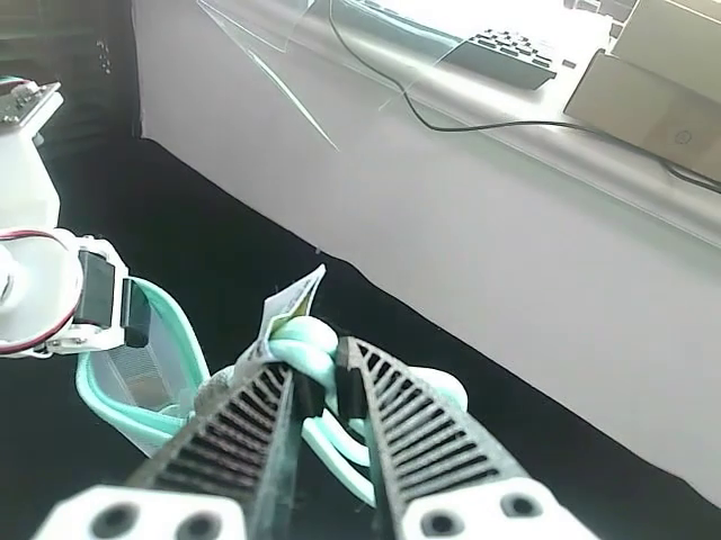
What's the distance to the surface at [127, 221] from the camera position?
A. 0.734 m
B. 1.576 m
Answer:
A.
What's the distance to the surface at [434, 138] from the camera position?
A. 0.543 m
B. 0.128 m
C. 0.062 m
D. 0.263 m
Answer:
A.
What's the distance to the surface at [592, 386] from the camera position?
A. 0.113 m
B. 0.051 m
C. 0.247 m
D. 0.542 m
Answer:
D.
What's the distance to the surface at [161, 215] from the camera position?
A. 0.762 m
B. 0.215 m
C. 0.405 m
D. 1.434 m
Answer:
A.
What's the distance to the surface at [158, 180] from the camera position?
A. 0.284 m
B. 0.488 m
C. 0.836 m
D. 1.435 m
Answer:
C.
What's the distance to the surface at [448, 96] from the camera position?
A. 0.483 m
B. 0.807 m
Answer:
A.
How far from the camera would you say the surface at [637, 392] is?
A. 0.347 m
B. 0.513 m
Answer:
B.
